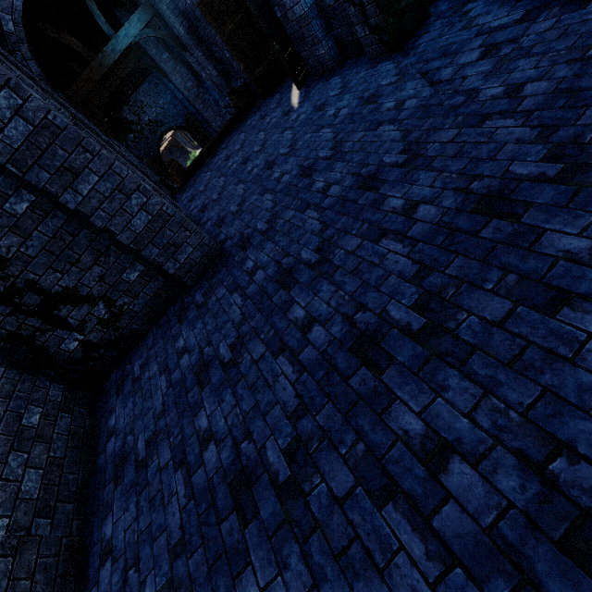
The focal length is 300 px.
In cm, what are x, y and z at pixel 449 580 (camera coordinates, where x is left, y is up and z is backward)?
(-73, -135, -140)

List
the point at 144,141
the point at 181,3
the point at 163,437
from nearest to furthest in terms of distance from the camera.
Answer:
the point at 163,437
the point at 181,3
the point at 144,141

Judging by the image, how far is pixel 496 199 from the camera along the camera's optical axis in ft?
7.66

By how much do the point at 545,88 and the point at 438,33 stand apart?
2.81 m

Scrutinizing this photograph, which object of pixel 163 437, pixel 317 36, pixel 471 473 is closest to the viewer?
pixel 471 473

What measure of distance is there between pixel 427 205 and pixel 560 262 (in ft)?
3.88

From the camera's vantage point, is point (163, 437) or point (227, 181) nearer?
point (163, 437)

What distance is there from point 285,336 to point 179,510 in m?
1.80

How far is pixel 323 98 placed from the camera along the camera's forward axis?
19.8ft

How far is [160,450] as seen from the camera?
128 inches

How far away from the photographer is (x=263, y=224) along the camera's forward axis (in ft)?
15.3

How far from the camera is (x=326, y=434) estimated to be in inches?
85.4

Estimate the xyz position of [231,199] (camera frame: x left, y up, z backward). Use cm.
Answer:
(134, 202, -619)

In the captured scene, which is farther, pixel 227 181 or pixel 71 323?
pixel 227 181

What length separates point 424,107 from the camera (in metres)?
3.63

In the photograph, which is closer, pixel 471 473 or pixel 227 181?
pixel 471 473

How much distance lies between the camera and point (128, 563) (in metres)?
2.67

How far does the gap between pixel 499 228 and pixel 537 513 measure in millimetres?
1765

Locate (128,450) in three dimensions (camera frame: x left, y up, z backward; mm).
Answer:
(2055, -1896, -3623)

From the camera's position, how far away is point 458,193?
260 centimetres

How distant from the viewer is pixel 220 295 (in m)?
4.27

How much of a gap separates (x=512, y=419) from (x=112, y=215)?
15.5 ft

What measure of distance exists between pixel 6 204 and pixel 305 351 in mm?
4187
